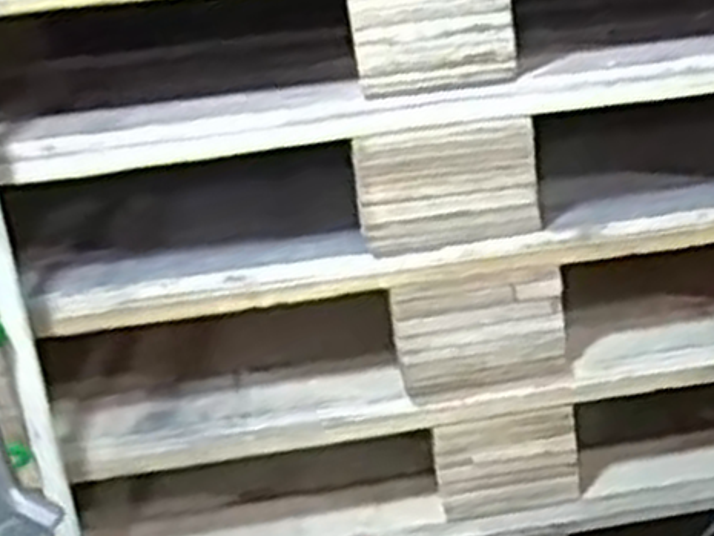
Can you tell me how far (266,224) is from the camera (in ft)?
4.055

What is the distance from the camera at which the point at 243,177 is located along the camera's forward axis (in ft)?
3.996

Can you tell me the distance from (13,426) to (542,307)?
0.424m

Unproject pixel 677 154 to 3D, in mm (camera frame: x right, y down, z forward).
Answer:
(307, -110, 1138)

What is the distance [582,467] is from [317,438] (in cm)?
24.2

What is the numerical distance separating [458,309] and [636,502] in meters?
0.243

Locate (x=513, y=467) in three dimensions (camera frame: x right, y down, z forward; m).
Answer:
(0.134, 0.171, 1.018)

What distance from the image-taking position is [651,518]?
3.391 feet

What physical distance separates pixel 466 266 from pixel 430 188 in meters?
0.068

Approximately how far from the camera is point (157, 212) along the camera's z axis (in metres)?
1.236

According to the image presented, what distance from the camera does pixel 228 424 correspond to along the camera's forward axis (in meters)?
0.976

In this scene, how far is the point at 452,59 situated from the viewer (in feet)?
3.021

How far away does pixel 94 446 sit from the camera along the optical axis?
39.72 inches

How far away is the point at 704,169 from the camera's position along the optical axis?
3.728 ft

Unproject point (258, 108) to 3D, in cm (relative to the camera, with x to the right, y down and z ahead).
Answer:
(-7.3, -12.2, 96.4)

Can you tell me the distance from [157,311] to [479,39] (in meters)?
0.334

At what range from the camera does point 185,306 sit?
98.2 cm

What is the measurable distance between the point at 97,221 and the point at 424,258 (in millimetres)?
392
